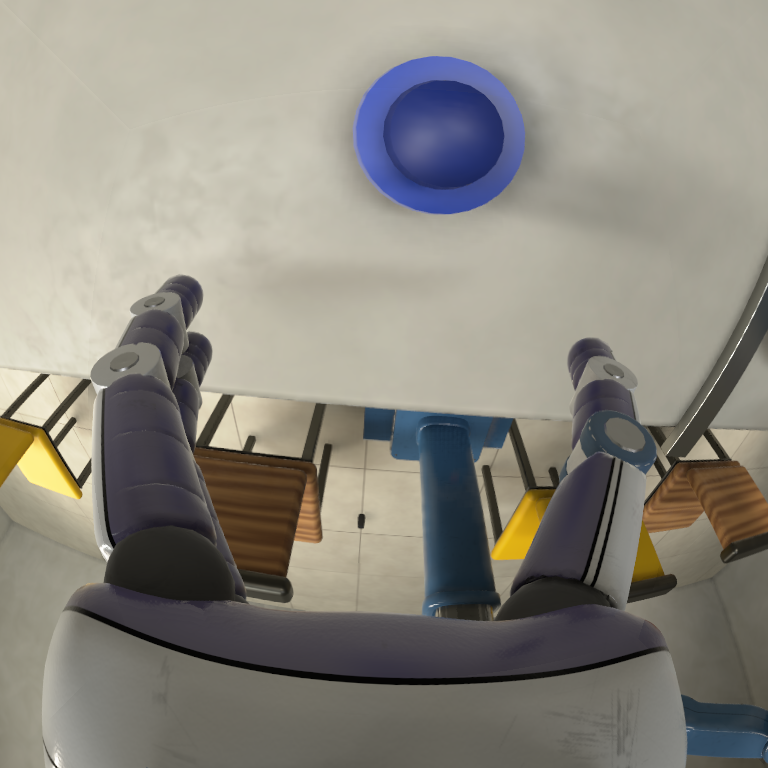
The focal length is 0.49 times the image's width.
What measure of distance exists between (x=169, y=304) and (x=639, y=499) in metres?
0.127

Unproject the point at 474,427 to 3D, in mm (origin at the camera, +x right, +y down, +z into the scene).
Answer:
(297, 143, 1208)

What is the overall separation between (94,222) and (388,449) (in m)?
1.496

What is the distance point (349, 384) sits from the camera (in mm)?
385

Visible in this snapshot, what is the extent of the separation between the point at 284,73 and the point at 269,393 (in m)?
0.313

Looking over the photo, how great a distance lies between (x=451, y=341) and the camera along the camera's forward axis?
35.1cm

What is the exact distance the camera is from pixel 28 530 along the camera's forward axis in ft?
9.682

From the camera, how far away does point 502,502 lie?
6.221 feet

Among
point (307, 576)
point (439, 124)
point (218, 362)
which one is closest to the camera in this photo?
point (439, 124)

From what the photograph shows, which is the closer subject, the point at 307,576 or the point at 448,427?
the point at 448,427

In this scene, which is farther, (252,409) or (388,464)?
(388,464)

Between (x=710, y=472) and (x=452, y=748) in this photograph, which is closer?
(x=452, y=748)

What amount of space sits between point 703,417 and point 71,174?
0.795 m

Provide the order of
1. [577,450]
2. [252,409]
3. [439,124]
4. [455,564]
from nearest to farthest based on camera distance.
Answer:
[577,450], [439,124], [455,564], [252,409]

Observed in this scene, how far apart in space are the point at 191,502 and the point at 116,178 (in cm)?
36.7

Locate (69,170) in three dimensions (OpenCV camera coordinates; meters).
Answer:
(-0.315, -0.214, 0.239)

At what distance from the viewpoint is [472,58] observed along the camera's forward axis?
0.202 metres

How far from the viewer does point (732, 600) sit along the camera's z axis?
265.7 cm

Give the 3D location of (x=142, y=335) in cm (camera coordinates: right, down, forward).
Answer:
(-5.9, -1.2, 7.8)

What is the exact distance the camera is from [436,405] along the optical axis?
0.398 meters

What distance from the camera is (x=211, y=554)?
0.140 feet

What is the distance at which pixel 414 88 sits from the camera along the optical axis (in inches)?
6.55

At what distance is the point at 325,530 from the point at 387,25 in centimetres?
225.7
